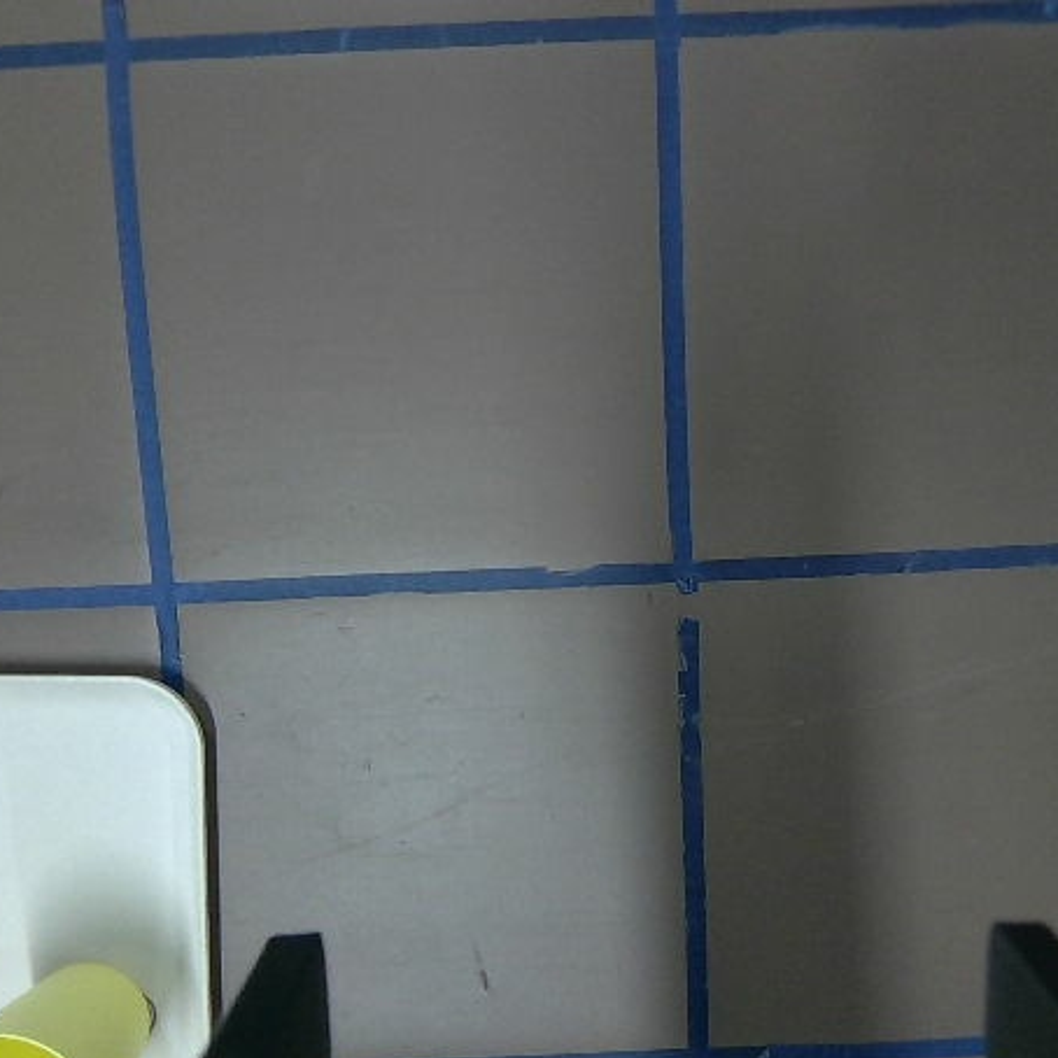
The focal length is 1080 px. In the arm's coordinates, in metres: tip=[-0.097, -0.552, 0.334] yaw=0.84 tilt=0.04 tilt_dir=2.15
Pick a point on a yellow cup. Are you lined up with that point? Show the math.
Yellow cup: pixel (73, 1038)
Where the gripper would land: (594, 630)
Offset right in the image ≈ -0.223 m
Offset up in the image ≈ -0.161 m
Image right, in the arm's axes = (cos(yaw), sin(yaw)) = (cos(0.84), sin(0.84)) = (0.667, 0.745)
Image up, in the arm's axes = (-sin(yaw), cos(yaw)) = (-0.745, 0.667)
Move = offset right · image right + offset up · image up = -0.223 · (0.667, 0.745) + (-0.161) · (-0.745, 0.667) = (-0.029, -0.274) m
Target = tip + move = (-0.097, -0.552) + (-0.029, -0.274) = (-0.126, -0.826) m
Length of the move = √((-0.029)² + (-0.274)²) = 0.276 m
Lined up (within 0.02 m)? 0.276 ≥ 0.02, so no
